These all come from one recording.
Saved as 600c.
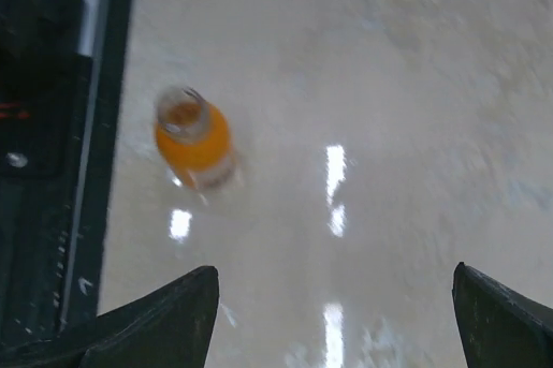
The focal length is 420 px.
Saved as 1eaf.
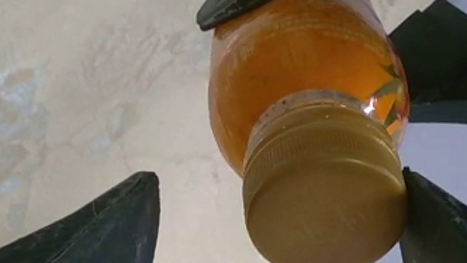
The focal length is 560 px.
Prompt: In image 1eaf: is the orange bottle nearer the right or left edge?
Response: Right

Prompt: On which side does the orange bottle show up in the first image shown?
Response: Left

